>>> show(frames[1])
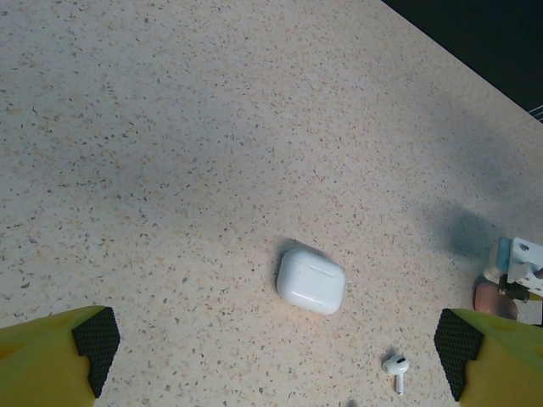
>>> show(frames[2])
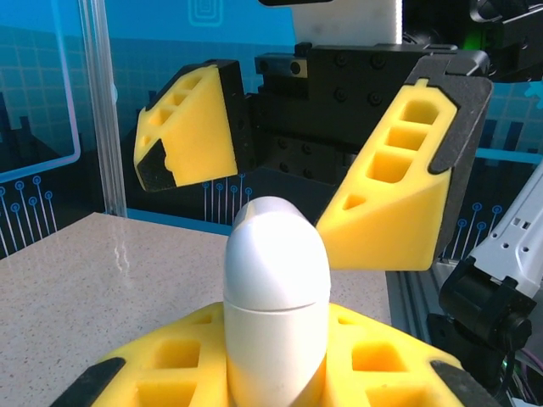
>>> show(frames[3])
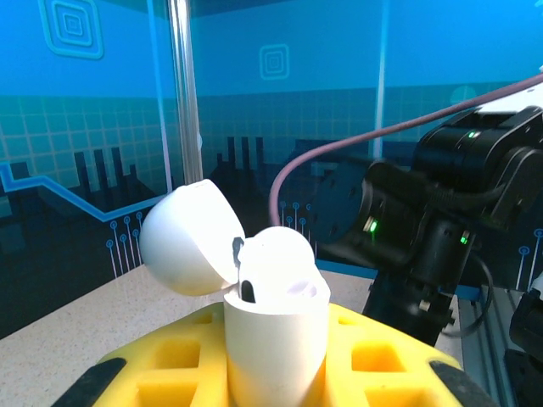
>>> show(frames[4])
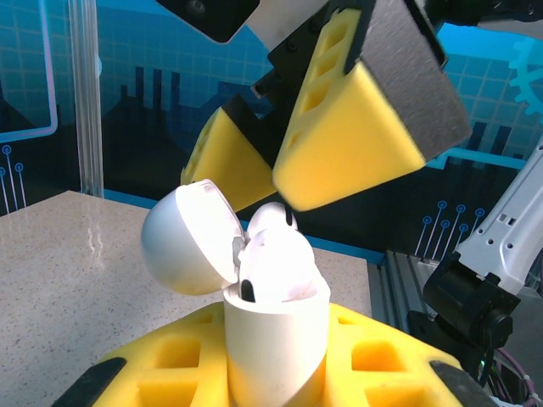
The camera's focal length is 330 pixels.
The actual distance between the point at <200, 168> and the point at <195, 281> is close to 0.109 m.
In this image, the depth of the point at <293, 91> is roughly 0.184 m.
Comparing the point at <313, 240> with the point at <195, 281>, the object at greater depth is the point at <313, 240>.
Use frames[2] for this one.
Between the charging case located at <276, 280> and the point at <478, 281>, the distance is 0.402 m.
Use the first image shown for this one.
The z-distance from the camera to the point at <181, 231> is 0.242 m.
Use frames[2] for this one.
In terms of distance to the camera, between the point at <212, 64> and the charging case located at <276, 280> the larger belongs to the point at <212, 64>.
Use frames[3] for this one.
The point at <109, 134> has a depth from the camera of 0.719 m.
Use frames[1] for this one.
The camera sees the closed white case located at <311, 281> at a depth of 0.261 m.
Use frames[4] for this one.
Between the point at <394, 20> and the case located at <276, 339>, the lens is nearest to the case located at <276, 339>.
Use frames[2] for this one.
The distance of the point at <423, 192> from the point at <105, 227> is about 0.794 m.
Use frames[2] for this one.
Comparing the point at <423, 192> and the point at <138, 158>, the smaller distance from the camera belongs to the point at <423, 192>.
